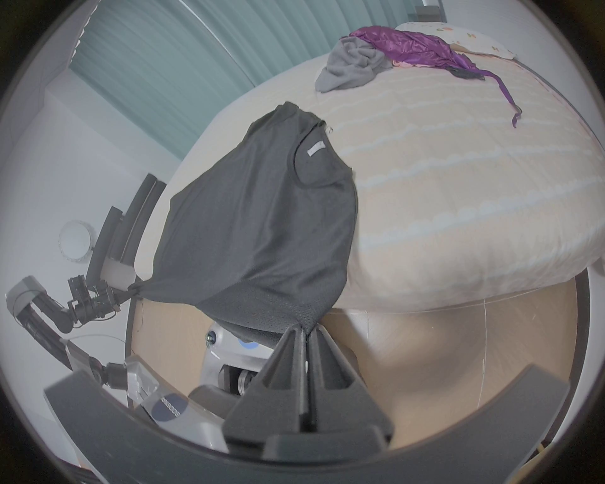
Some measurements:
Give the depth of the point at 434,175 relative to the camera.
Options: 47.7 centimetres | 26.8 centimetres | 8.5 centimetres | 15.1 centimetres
15.1 centimetres
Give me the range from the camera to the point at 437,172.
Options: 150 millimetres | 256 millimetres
150 millimetres
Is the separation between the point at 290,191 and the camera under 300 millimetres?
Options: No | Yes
Yes
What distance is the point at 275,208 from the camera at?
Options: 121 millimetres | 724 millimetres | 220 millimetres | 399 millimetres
220 millimetres
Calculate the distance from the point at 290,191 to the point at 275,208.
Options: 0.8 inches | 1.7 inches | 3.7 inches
1.7 inches
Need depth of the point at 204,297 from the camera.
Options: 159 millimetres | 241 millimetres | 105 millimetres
241 millimetres
